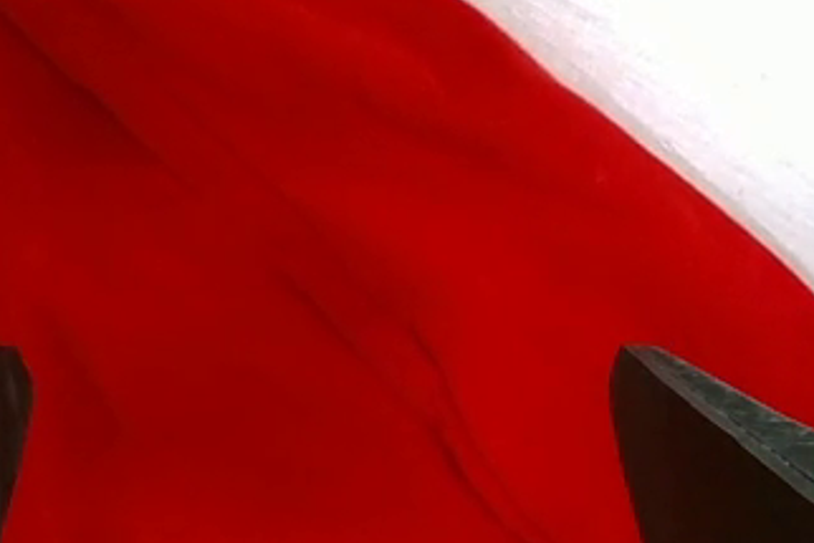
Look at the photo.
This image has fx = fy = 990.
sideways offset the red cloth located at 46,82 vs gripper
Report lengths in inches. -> Probably 2.1 in left.
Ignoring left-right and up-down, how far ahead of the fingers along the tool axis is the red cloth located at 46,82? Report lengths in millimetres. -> About 68 mm.
